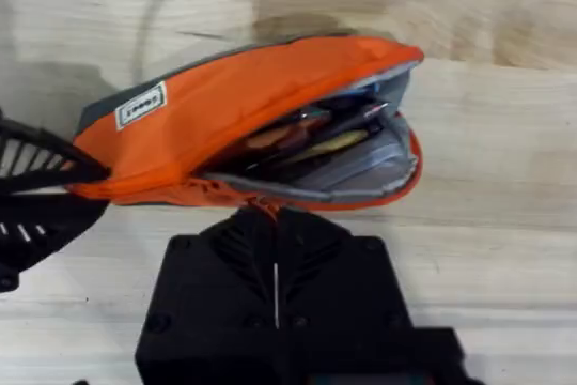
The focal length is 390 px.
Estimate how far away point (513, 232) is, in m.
0.353
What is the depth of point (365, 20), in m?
0.275
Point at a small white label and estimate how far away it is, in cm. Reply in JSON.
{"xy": [144, 103], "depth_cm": 23.9}
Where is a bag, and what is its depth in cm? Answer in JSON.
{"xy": [160, 129], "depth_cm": 22.9}
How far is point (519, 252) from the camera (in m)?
0.362
